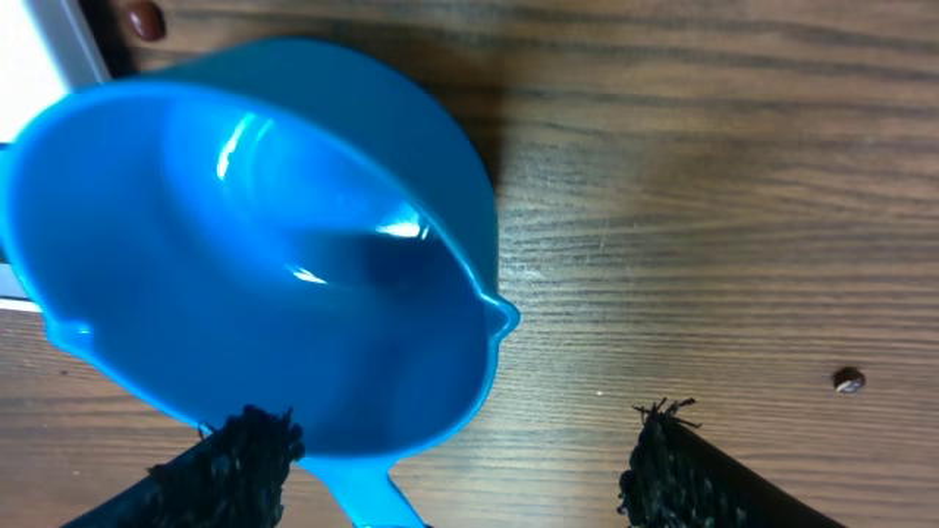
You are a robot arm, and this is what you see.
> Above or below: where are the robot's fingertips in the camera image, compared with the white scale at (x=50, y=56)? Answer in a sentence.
The robot's fingertips appear below the white scale at (x=50, y=56) in the camera image.
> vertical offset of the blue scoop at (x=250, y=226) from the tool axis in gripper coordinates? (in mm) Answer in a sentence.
The TCP, moving up or down in the tool frame to center on the blue scoop at (x=250, y=226), needs to go 28 mm up.
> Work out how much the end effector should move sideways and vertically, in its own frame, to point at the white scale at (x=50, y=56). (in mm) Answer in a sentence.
To line the gripper up with the white scale at (x=50, y=56) in its own frame, it should move 77 mm to the left and 69 mm up.
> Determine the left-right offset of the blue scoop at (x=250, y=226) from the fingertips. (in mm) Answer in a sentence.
In the left-right direction, the blue scoop at (x=250, y=226) is displaced from the claw by 56 mm to the left.
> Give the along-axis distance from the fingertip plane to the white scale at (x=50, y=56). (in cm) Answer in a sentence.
Depth-wise, along the approach, the white scale at (x=50, y=56) lies in front of the fingers by 2.4 cm.
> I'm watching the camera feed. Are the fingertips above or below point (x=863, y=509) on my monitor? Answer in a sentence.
The fingertips appear above point (x=863, y=509) in the image.
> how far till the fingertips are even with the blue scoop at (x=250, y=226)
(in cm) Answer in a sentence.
Along where the gripper points, the separation between its tips and the blue scoop at (x=250, y=226) is 4.4 cm.
